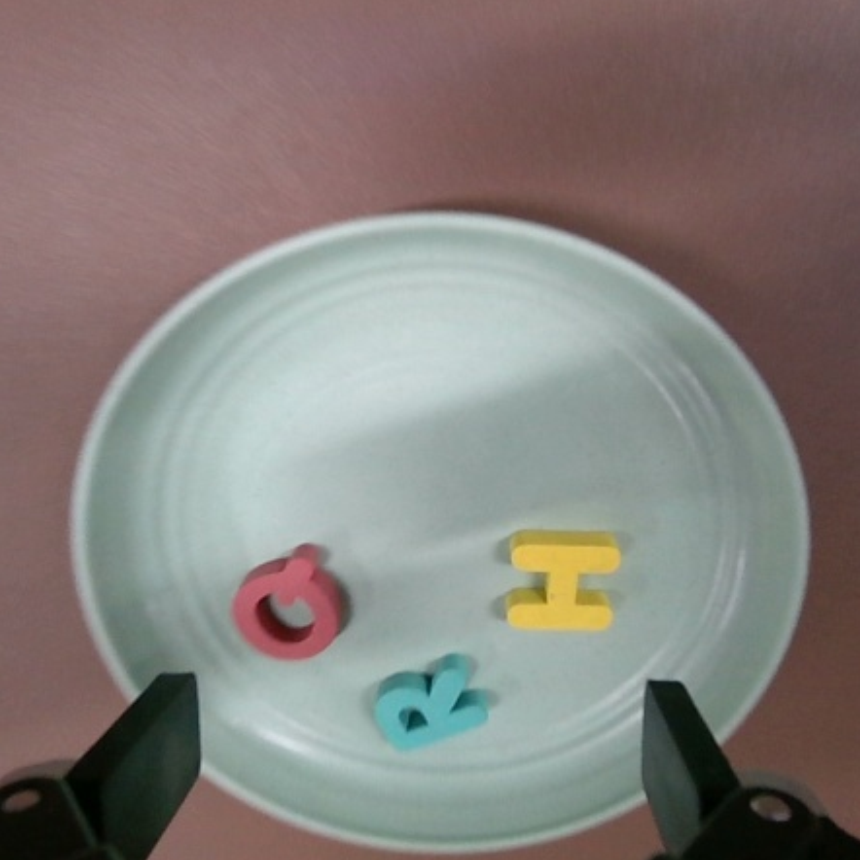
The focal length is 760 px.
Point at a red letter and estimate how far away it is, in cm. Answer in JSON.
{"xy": [292, 606], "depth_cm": 23.6}
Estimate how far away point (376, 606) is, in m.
0.237
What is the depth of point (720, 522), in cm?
22.0
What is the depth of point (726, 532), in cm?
22.0
